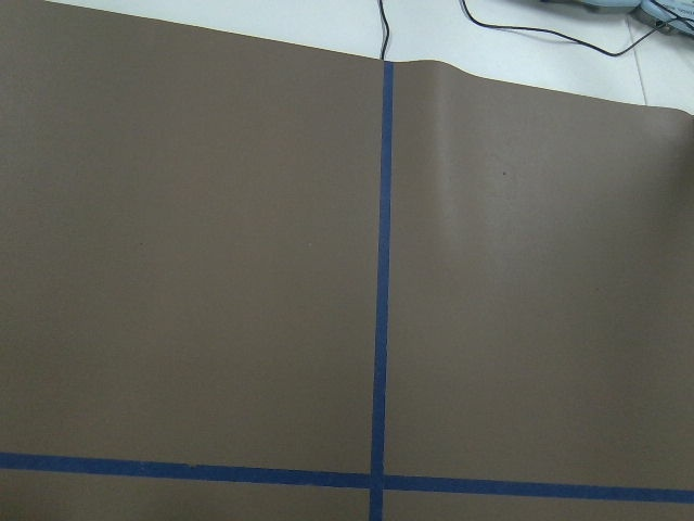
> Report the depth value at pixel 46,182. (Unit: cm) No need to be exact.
It's about 41 centimeters away.
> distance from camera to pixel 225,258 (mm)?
Pixel 225,258 sits about 412 millimeters away.
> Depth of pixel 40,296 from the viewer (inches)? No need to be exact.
Depth: 15 inches.
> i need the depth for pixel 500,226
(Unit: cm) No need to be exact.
About 47 centimeters.
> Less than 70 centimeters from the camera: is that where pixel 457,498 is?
Yes
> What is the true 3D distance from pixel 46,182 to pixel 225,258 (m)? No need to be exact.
About 0.16 meters apart.
